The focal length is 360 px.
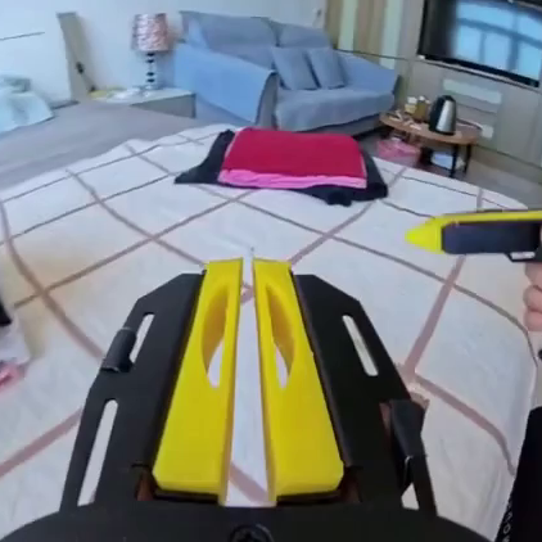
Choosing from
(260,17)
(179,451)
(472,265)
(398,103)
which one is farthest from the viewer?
(398,103)

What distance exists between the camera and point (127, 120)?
1.22m

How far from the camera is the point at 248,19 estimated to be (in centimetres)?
240.2

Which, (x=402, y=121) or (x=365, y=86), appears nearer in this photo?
(x=402, y=121)

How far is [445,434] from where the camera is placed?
0.29 meters

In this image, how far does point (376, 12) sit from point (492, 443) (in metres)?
4.13

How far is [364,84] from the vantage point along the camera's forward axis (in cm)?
317.3

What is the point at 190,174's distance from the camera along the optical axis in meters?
0.73

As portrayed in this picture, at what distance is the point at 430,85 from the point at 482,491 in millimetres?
3853

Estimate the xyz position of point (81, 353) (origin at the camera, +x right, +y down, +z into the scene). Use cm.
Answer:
(-19.1, 8.5, 32.8)

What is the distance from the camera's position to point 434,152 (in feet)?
7.48

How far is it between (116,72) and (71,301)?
222.5 centimetres

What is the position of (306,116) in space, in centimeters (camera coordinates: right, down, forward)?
(24.1, -99.3, 220.3)

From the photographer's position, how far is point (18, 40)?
4.629 feet

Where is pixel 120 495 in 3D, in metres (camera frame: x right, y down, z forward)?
(-0.027, 0.042, 0.056)

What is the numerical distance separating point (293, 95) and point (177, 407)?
260.0cm

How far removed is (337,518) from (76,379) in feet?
1.06

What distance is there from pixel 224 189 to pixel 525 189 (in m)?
3.15

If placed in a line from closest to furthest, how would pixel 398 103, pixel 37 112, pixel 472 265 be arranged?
pixel 472 265 → pixel 37 112 → pixel 398 103

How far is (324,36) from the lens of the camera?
3145 mm

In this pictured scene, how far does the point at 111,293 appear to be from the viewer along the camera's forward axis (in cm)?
41.1

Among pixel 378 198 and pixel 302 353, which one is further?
pixel 378 198
